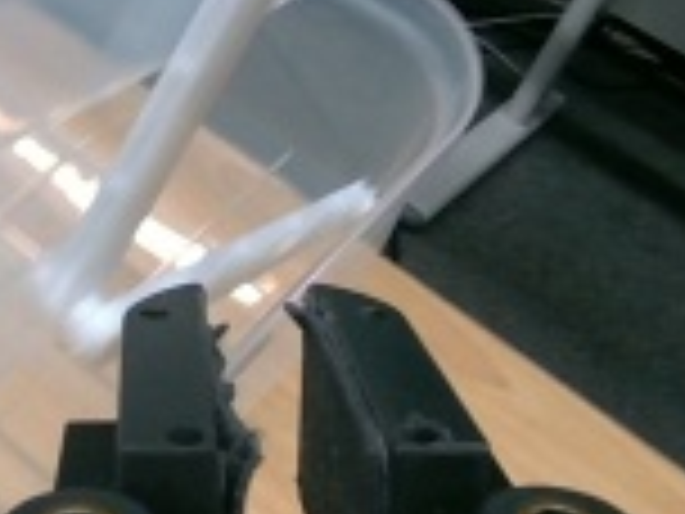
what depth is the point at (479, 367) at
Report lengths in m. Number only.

0.37

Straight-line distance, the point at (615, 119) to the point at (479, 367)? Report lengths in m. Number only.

1.53

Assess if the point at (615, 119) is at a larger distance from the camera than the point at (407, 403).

yes

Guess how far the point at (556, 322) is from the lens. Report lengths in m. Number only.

1.41

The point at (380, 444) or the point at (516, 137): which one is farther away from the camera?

point at (516, 137)

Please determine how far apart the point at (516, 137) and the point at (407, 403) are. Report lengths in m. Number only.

1.59

